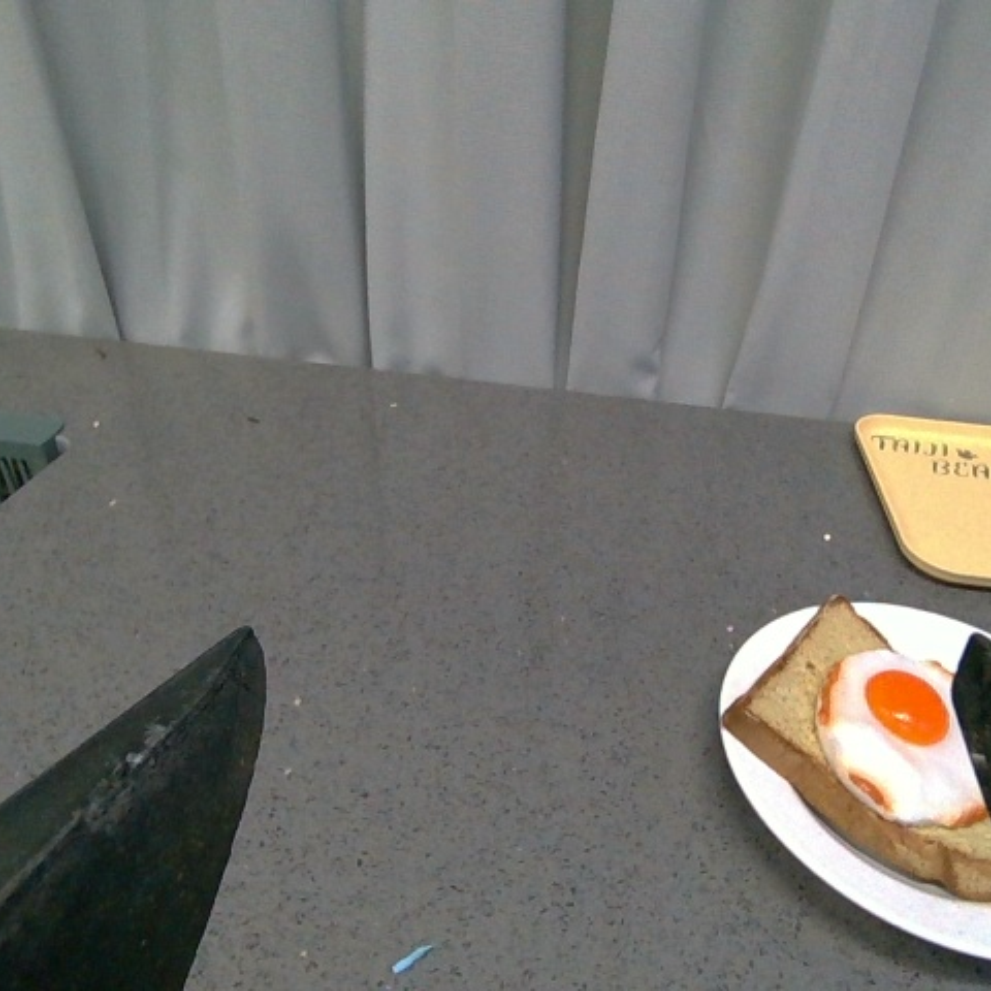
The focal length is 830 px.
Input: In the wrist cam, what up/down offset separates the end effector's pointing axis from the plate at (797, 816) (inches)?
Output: Looks like 9.3 inches down.
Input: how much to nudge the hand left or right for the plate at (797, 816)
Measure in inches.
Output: Close to 4.4 inches to the right.
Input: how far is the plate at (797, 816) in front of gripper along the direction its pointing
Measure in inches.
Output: It's 6.7 inches.
